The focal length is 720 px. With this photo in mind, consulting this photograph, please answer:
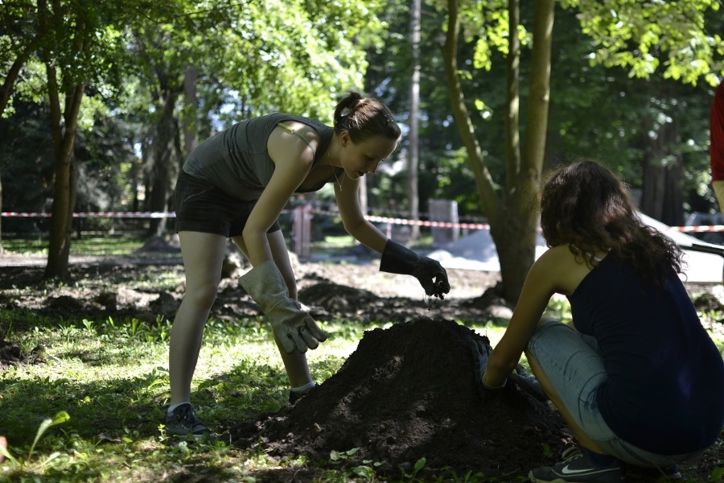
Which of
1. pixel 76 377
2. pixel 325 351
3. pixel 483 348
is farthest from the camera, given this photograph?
pixel 325 351

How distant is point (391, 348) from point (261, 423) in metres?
0.71

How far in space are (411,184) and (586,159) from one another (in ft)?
69.8

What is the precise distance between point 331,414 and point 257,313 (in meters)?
3.95

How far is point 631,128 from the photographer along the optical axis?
21000 mm

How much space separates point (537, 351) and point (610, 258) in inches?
18.4

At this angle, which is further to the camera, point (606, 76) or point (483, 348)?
point (606, 76)

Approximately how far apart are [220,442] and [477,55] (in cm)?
738

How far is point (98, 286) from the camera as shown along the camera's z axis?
28.2 feet

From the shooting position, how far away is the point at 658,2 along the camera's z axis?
7965mm

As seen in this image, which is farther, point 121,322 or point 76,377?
point 121,322

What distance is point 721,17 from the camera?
17859 millimetres

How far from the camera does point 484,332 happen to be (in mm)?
6418

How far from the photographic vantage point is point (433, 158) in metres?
31.2

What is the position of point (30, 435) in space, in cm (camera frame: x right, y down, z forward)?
(-136, 80, 297)

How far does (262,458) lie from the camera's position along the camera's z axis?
2.90 meters

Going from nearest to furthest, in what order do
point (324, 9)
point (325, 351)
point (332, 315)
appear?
point (325, 351) < point (332, 315) < point (324, 9)

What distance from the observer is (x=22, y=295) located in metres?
7.52

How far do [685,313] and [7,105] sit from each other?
9655 mm

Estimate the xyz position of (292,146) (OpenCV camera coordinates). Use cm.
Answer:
(-29, -40, 302)

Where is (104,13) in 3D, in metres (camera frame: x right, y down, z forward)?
(-2.12, -1.88, 5.95)

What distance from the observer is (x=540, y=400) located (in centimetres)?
329

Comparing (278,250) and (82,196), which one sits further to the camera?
(82,196)
